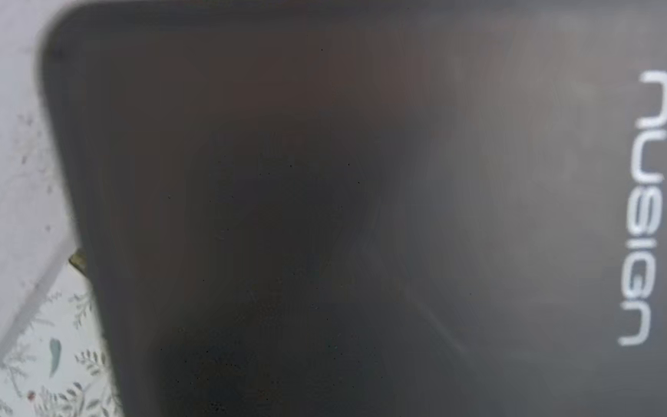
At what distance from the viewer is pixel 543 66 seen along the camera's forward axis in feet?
0.170

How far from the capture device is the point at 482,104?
0.053m

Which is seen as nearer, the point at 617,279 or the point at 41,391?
the point at 617,279

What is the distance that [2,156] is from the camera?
0.395m

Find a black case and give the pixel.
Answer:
(381,305)

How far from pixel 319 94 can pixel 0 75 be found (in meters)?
0.368

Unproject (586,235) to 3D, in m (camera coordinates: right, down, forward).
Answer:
(0.027, 0.003, 0.052)

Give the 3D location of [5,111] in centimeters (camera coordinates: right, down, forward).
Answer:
(-19.5, -5.3, 37.8)

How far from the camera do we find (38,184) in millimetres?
420

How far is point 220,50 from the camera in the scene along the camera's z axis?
0.185 feet

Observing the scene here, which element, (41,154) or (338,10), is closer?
(338,10)

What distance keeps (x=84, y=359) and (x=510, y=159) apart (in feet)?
1.442

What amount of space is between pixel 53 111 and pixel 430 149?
0.038 metres

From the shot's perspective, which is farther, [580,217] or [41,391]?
[41,391]

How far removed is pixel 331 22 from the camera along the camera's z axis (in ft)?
0.178

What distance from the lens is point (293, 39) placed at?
0.055 meters

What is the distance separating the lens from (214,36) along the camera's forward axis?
2.22 inches

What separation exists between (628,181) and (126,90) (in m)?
0.052
